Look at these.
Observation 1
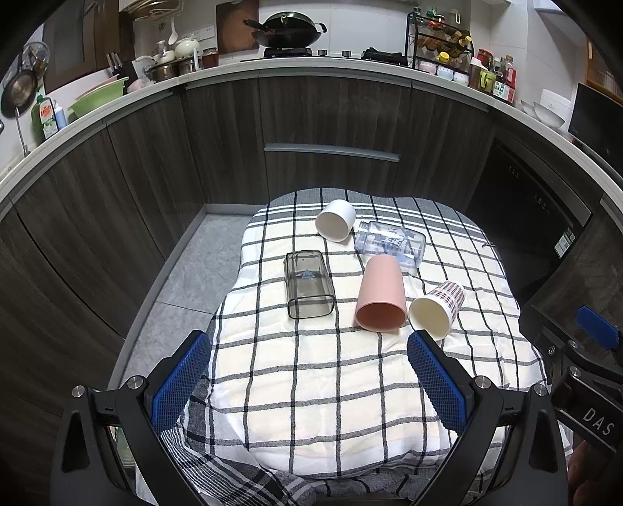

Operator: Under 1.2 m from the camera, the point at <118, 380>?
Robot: yes
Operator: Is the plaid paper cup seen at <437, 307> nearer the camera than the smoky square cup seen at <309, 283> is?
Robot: yes
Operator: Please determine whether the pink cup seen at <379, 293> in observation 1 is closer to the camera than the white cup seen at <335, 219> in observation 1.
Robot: yes
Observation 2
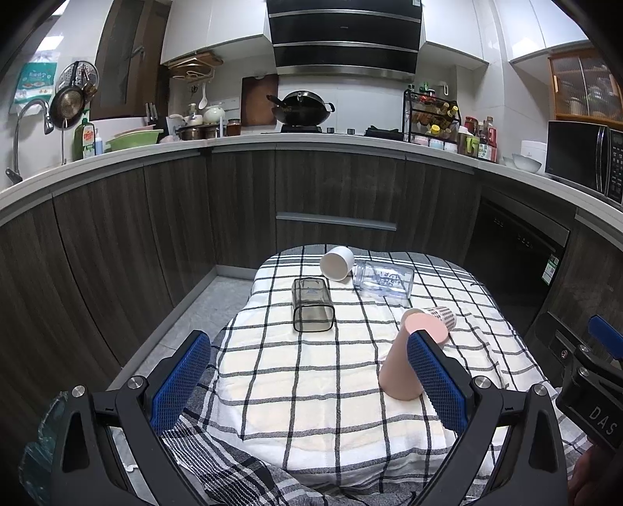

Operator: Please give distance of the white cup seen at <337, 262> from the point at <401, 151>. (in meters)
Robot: 0.728 m
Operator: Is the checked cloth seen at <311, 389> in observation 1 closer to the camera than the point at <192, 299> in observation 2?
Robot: yes
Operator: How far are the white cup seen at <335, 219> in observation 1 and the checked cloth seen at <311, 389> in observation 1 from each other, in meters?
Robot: 0.293 m
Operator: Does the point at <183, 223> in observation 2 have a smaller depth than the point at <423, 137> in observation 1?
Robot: no
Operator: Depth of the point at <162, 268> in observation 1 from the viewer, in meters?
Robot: 0.946 m
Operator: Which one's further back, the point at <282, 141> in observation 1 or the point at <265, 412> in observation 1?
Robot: the point at <282, 141> in observation 1
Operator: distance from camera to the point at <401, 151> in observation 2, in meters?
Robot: 0.923 m
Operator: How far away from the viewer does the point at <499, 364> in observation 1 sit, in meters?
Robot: 0.284 m
